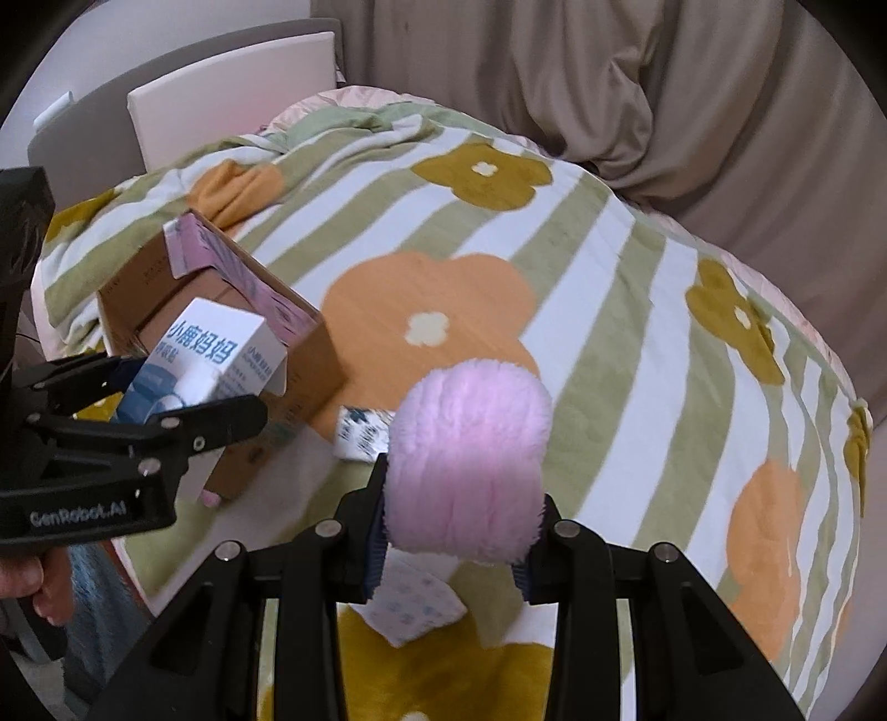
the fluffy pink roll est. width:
0.038 m.
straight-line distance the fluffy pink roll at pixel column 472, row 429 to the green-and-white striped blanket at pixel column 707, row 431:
0.363 m.
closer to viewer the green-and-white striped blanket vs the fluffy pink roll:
The fluffy pink roll.
